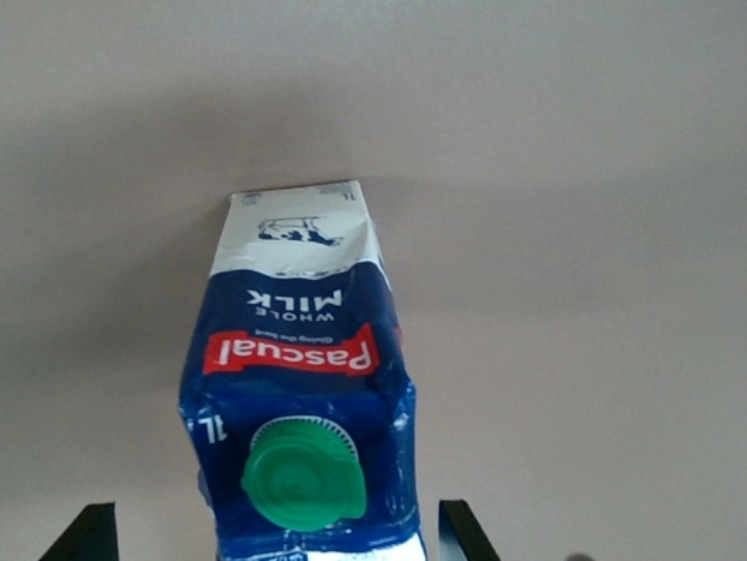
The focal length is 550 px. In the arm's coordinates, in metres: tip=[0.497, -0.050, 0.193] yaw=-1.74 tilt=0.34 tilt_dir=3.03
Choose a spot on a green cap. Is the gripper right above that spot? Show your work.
Green cap: pixel (302, 479)
Spot straight below the gripper: (277, 510)
Gap right in the picture: about 0.007 m
Gap up in the picture: about 0.018 m
Picture right, in the arm's axes = (cos(yaw), sin(yaw)) = (cos(-1.74), sin(-1.74)) = (-0.168, -0.986)
Picture up, in the arm's axes = (-sin(yaw), cos(yaw)) = (0.986, -0.168)
Move = gap right * picture right + gap up * picture up = 0.007 * (-0.168, -0.986) + 0.018 * (0.986, -0.168) = (0.017, -0.010) m
Target = tip + move = (0.497, -0.050) + (0.017, -0.010) = (0.514, -0.060) m
Length of the move = sqrt(0.017^2 + (-0.010)^2) = 0.01972 m
Lined up (within 0.02 m)? 0.01972 < 0.02, so yes
